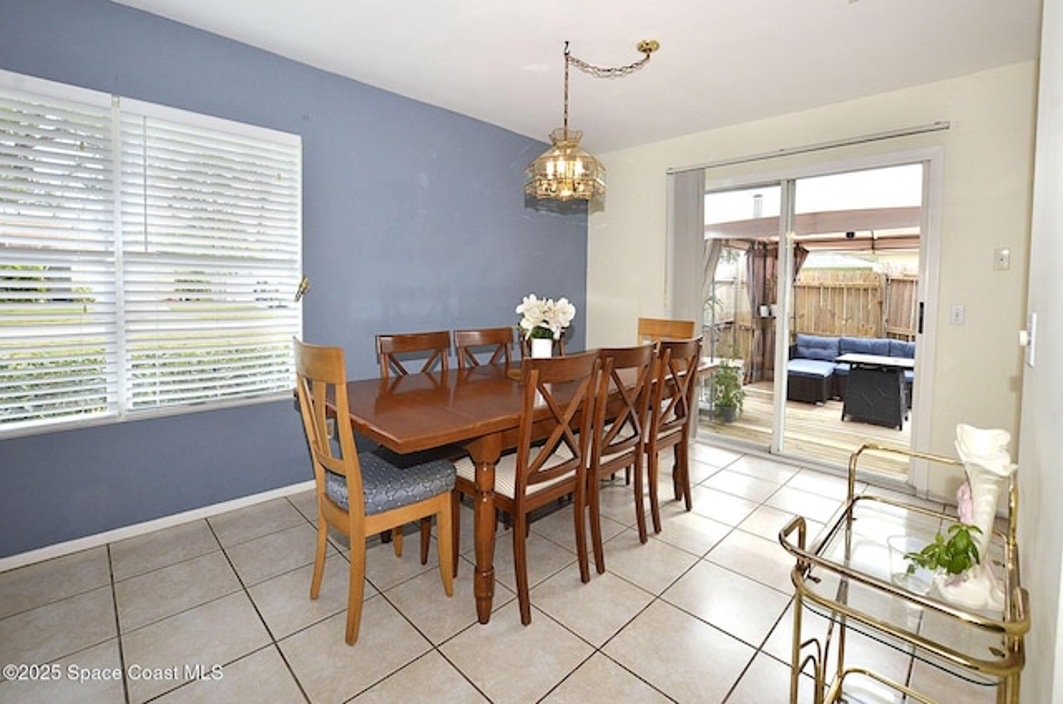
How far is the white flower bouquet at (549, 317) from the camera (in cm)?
266.6
